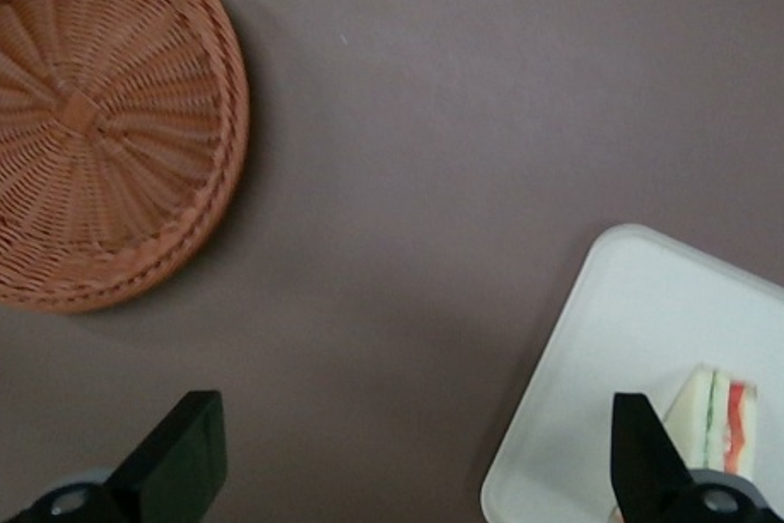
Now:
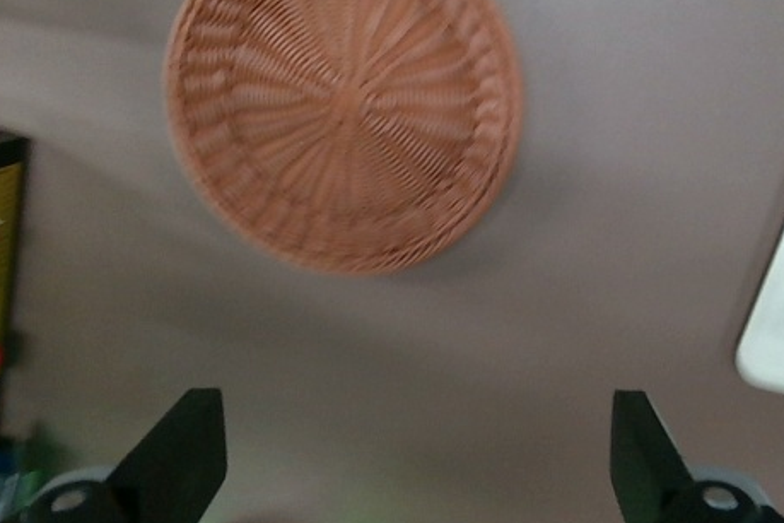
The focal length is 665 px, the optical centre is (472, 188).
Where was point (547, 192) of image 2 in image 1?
[287, 257]
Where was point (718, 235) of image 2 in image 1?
[474, 340]
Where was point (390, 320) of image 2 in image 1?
[87, 381]
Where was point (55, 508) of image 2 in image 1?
on the gripper
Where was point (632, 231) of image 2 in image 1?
[377, 320]
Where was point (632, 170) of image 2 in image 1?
[385, 247]
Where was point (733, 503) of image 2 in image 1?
on the gripper
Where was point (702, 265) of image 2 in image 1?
[453, 375]
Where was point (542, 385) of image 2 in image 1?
[251, 494]
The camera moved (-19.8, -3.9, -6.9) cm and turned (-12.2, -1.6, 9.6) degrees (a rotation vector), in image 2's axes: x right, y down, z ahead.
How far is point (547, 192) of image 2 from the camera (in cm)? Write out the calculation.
In image 1: (287, 257)
Lens distortion: small
With the camera's turn undone = (287, 257) rotated by (12.2, 1.6, -9.6) degrees = (310, 144)
Disparity in x = 310 − 547 = -237 px
Pixels from centre = 310 − 472 = -162 px
Depth = (focal length × move right − pixels from centre × move ahead) / disparity = (665 × (-19.8) − (-162) × (-6.9)) / (-237) = (-13167 − 1117.8) / (-237) = -14284.8 / (-237) = 60.3 cm
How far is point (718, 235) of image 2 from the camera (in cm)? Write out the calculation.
In image 1: (474, 340)
Lens distortion: small
With the camera's turn undone = (474, 340) rotated by (12.2, 1.6, -9.6) degrees = (505, 193)
Disparity in x = 505 − 718 = -213 px
Pixels from centre = 505 − 472 = 33 px
Depth = (focal length × move right − pixels from centre × move ahead) / disparity = (665 × (-19.8) − 33 × (-6.9)) / (-213) = (-13167 − (-227.7)) / (-213) = -12939.3 / (-213) = 60.7 cm
